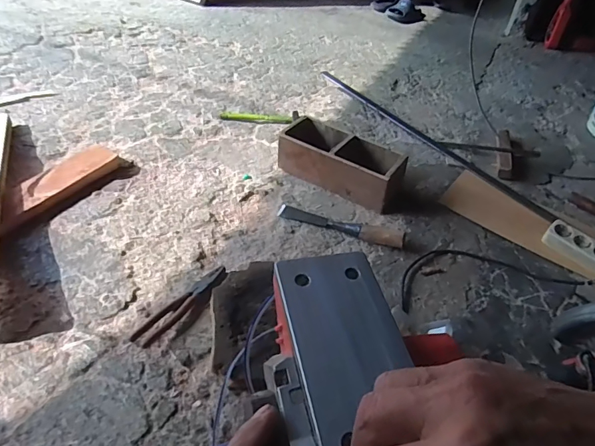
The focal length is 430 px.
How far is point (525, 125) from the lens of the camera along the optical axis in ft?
4.555

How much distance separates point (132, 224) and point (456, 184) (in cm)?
77.7

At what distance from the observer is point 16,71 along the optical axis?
138.8cm

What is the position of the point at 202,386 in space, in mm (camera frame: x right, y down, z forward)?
(-144, 249, 690)

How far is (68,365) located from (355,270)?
1.874ft

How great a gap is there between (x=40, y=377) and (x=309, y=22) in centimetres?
173.6

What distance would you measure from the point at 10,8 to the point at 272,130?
4.269ft

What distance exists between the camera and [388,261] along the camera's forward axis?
0.889 meters

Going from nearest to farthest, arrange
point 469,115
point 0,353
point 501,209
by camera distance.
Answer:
point 0,353 → point 501,209 → point 469,115

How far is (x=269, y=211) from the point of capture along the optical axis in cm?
100.3

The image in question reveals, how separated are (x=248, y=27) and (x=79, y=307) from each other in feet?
4.653

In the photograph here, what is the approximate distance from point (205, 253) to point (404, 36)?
4.992ft

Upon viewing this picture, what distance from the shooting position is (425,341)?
1.077 feet

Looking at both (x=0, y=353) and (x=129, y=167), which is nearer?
(x=0, y=353)

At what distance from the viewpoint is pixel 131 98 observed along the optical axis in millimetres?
1327

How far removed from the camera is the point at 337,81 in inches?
58.52

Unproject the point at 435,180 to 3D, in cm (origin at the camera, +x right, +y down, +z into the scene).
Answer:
(36.3, -11.2, 110.4)

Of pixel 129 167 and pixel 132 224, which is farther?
pixel 129 167

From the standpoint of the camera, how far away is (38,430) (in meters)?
0.633

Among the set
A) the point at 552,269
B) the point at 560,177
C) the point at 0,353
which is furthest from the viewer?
the point at 560,177

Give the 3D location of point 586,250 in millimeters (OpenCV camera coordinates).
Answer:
(625, 59, 895)

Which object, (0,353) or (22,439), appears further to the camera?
(0,353)

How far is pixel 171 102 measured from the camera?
131.8 cm
